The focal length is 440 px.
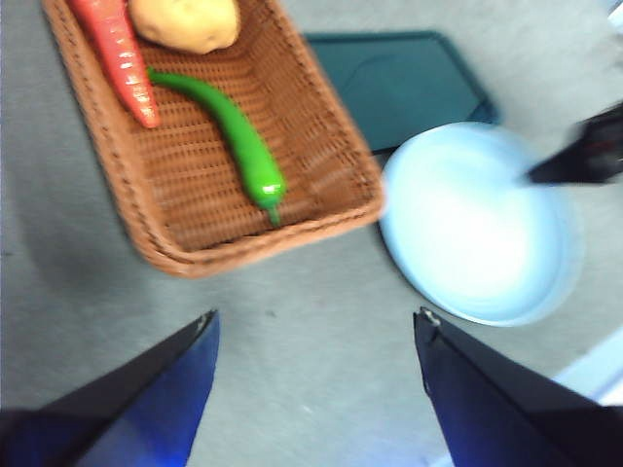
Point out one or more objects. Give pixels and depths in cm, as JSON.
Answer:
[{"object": "grey table", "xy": [293, 332], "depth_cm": 33.9}, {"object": "dark flat tray", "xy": [399, 82], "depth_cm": 51.8}, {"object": "glossy green elongated pepper", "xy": [235, 141], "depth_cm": 35.3}, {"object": "red-orange carrot", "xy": [118, 53], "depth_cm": 33.0}, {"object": "brown woven wicker basket", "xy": [209, 229], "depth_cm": 33.9}, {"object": "tan-yellow potato", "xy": [186, 19], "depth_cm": 36.5}]

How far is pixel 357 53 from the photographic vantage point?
20.23 inches

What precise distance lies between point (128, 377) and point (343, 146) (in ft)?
1.016

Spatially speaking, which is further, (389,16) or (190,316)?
(389,16)

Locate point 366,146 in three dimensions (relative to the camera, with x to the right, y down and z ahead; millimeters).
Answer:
(49, -89, 450)

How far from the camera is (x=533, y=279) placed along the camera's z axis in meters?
0.444

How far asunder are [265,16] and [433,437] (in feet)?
1.287

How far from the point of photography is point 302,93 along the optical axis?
395 millimetres

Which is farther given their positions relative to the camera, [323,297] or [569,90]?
[569,90]

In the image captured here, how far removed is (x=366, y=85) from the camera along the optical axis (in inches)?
19.43

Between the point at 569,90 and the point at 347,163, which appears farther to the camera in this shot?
the point at 569,90

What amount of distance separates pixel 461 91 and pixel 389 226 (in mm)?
252

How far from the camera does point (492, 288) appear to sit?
42.8 cm

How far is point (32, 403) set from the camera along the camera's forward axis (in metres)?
0.261

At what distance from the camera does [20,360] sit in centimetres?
26.8

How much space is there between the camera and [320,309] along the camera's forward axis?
35.5 cm

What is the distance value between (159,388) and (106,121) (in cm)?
25.2

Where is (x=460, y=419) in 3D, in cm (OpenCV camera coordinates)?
(3.2, 4.1, 9.9)
